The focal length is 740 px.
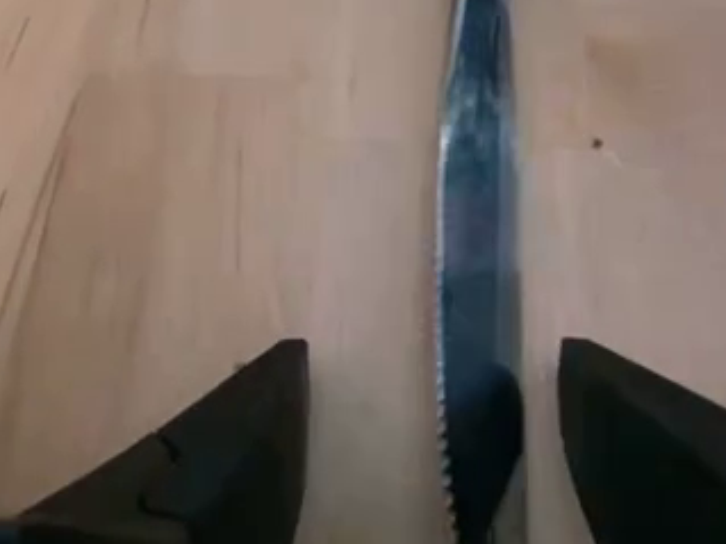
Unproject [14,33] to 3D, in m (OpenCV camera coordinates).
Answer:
(-0.062, -0.043, 0.130)

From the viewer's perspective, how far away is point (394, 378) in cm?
10.4

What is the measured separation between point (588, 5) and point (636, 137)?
0.092 ft

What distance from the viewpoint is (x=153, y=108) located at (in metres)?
0.123

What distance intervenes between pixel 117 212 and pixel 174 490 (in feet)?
0.208

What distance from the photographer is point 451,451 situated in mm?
96

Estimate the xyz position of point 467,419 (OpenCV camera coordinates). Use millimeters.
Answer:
(14, 19, 98)

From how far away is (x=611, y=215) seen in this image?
0.367 feet

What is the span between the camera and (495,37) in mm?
122

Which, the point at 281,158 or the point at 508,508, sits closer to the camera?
the point at 508,508

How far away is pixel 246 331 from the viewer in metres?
0.107

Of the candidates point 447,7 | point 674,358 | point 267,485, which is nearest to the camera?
point 267,485

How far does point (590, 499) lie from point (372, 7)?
0.287 feet

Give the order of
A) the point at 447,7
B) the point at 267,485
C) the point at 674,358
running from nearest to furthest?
the point at 267,485
the point at 674,358
the point at 447,7

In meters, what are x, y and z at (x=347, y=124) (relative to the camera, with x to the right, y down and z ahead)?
(-0.003, -0.024, 0.119)

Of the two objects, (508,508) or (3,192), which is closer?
(508,508)

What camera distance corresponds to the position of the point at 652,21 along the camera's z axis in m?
0.126

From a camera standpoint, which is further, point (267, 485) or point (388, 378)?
point (388, 378)

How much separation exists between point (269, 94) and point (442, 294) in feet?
0.150

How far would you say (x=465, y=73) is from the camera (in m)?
0.118

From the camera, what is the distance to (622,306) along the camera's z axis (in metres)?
0.106

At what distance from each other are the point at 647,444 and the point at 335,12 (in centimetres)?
8.9

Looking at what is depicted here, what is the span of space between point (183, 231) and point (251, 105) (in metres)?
0.025
